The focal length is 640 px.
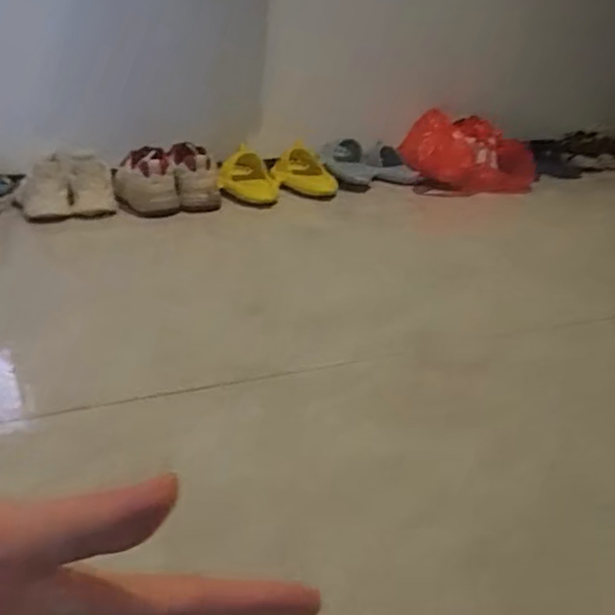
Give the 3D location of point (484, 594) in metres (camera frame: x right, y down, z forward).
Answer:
(0.121, 0.196, 0.441)

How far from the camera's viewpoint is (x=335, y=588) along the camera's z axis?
431 millimetres

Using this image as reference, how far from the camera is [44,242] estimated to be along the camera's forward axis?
122.0 centimetres

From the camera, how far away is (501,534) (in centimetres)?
49.1

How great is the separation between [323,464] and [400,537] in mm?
89

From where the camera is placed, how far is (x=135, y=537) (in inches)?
6.93

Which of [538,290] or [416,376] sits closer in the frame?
[416,376]

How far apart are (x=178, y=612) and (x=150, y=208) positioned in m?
1.134

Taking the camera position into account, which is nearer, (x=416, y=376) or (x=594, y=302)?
(x=416, y=376)

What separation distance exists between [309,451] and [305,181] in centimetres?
97.1

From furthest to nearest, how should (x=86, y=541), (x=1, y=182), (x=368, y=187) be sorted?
(x=368, y=187)
(x=1, y=182)
(x=86, y=541)

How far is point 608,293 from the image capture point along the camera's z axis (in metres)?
0.939

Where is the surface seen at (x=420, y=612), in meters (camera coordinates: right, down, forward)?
(0.074, 0.199, 0.421)

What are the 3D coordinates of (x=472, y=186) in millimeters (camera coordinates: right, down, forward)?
(393, -289, 1535)

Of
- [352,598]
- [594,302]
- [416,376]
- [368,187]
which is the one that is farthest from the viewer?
[368,187]

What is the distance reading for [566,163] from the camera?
1.816 meters

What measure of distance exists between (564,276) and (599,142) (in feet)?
3.230

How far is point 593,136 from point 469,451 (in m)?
1.515

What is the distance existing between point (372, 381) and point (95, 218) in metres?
0.785

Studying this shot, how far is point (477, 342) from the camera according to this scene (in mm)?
767

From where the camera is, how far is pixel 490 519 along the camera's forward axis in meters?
0.503

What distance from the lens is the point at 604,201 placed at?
1563 millimetres

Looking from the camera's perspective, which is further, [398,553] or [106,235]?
[106,235]
